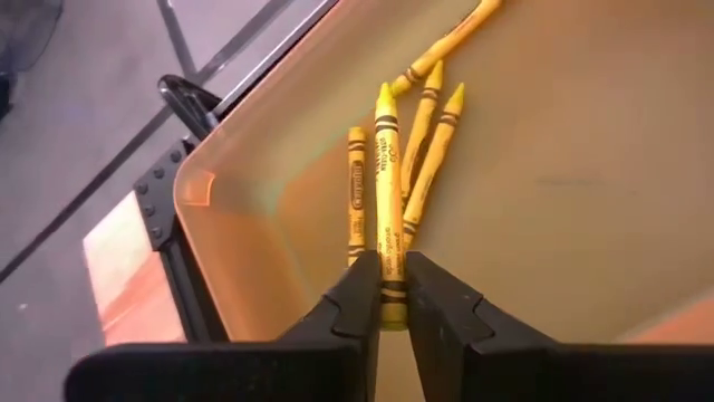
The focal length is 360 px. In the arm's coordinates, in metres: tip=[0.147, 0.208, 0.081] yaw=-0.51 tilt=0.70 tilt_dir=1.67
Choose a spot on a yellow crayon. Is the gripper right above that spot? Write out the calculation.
Yellow crayon: pixel (386, 201)
Spot straight below the gripper: (450, 272)
Gap right in the picture: about 0.000 m
Gap up in the picture: about 0.020 m
Picture right, in the arm's axes = (cos(yaw), sin(yaw)) = (cos(-0.51), sin(-0.51)) = (0.873, -0.488)
Picture up, in the arm's axes = (-sin(yaw), cos(yaw)) = (0.488, 0.873)
Move = gap right * picture right + gap up * picture up = 0.000 * (0.873, -0.488) + 0.020 * (0.488, 0.873) = (0.010, 0.017) m
Target = tip + move = (0.147, 0.208) + (0.010, 0.017) = (0.157, 0.225) m
Distance to move = sqrt(0.010^2 + 0.017^2) = 0.01972 m
Lined up (within 0.02 m)? 0.01972 < 0.02, so yes
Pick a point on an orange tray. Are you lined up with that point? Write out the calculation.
Orange tray: pixel (580, 168)
Spot straight below the gripper: (450, 272)
Gap right in the picture: about 0.062 m
Gap up in the picture: about 0.047 m
Picture right, in the arm's axes = (cos(yaw), sin(yaw)) = (cos(-0.51), sin(-0.51)) = (0.873, -0.488)
Picture up, in the arm's axes = (-sin(yaw), cos(yaw)) = (0.488, 0.873)
Move = gap right * picture right + gap up * picture up = 0.062 * (0.873, -0.488) + 0.047 * (0.488, 0.873) = (0.077, 0.011) m
Target = tip + move = (0.147, 0.208) + (0.077, 0.011) = (0.224, 0.219) m
Distance to move = sqrt(0.077^2 + 0.011^2) = 0.078 m
Lined up (within 0.02 m)? 0.078 >= 0.02, so no
